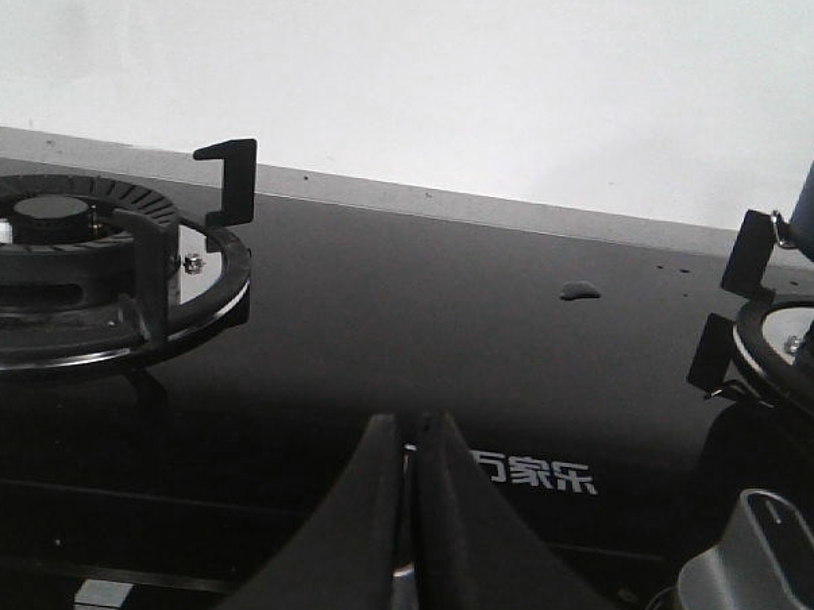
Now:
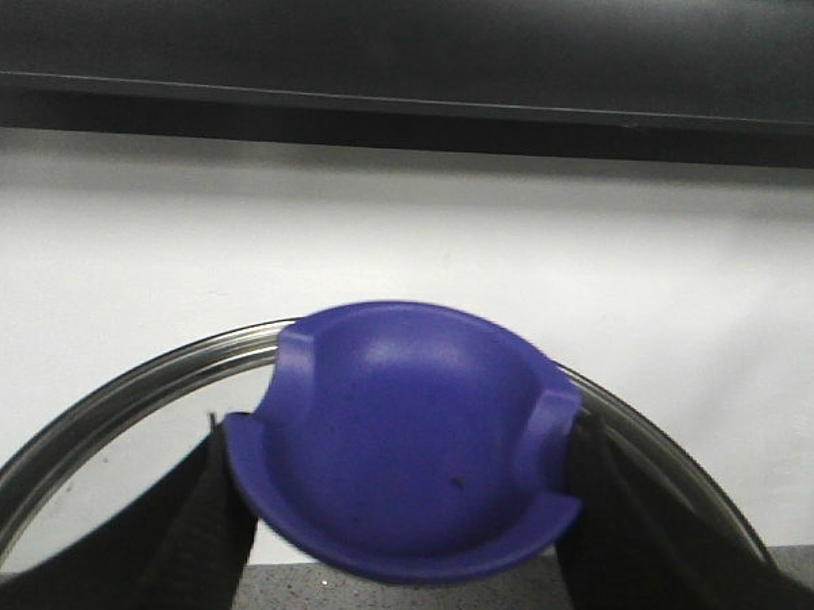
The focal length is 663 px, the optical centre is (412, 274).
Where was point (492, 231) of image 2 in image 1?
out of view
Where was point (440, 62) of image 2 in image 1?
out of view
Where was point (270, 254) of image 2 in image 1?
out of view
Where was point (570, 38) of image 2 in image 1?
out of view
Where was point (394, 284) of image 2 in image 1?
out of view
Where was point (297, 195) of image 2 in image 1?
out of view
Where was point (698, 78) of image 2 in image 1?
out of view
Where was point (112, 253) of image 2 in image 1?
out of view
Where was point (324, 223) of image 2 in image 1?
out of view
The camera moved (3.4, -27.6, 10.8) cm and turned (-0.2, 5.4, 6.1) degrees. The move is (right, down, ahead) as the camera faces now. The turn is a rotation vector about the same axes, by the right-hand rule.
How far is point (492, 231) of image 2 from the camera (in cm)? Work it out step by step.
Same point in image 1: out of view, so can't triangulate
Depth by eye ≈ 38.1 cm
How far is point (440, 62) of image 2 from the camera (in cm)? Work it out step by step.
Same point in image 1: out of view, so can't triangulate
Depth by eye ≈ 28.8 cm
